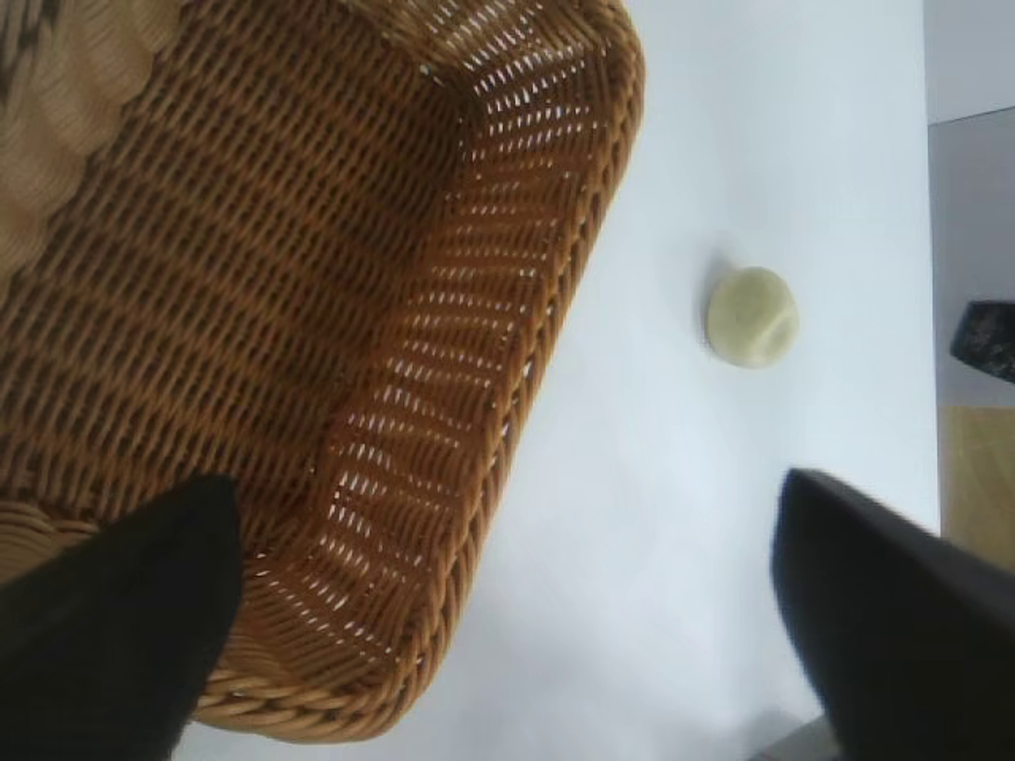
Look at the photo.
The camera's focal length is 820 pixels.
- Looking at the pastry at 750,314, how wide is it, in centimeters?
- around 5.4 cm
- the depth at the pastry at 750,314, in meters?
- around 0.493 m
